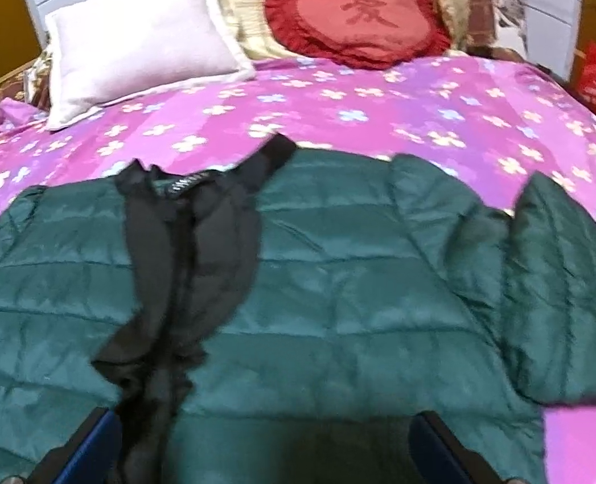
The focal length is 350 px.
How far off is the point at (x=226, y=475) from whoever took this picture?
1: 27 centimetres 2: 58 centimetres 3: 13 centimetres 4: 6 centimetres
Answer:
3
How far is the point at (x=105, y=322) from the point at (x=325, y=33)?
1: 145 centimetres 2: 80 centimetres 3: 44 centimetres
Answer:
2
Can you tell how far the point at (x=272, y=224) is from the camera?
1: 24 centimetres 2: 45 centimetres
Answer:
1
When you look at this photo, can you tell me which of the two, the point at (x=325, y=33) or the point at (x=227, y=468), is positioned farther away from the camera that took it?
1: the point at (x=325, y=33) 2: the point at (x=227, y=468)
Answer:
1
